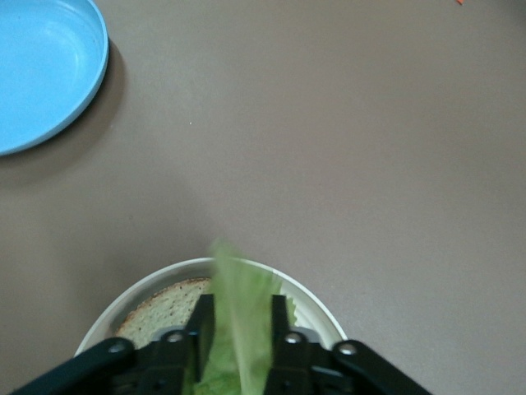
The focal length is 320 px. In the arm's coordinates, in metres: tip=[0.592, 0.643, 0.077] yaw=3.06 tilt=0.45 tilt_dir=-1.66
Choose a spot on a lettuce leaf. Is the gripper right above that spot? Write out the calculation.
Lettuce leaf: pixel (243, 288)
Going straight down, the gripper lands at: (246, 314)
Offset right in the image ≈ -0.002 m
Offset up in the image ≈ 0.015 m
Image right, in the arm's axes = (cos(yaw), sin(yaw)) = (cos(3.06), sin(3.06)) = (-0.997, 0.082)
Image up, in the arm's axes = (-sin(yaw), cos(yaw)) = (-0.082, -0.997)
Move = offset right × image right + offset up × image up = -0.002 × (-0.997, 0.082) + 0.015 × (-0.082, -0.997) = (0.001, -0.015) m
Target = tip + move = (0.592, 0.643) + (0.001, -0.015) = (0.593, 0.628) m
Distance to move = √(0.001² + (-0.015)²) = 0.015 m
Lined up (within 0.02 m)? 0.015 < 0.02, so yes
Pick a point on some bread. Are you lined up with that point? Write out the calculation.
Bread: pixel (170, 308)
Going straight down, the gripper lands at: (246, 314)
Offset right in the image ≈ -0.055 m
Offset up in the image ≈ 0.003 m
Image right, in the arm's axes = (cos(yaw), sin(yaw)) = (cos(3.06), sin(3.06)) = (-0.997, 0.082)
Image up, in the arm's axes = (-sin(yaw), cos(yaw)) = (-0.082, -0.997)
Move = offset right × image right + offset up × image up = -0.055 × (-0.997, 0.082) + 0.003 × (-0.082, -0.997) = (0.055, -0.008) m
Target = tip + move = (0.592, 0.643) + (0.055, -0.008) = (0.647, 0.635) m
Distance to move = √(0.055² + (-0.008)²) = 0.056 m
Lined up (within 0.02 m)? 0.056 ≥ 0.02, so no
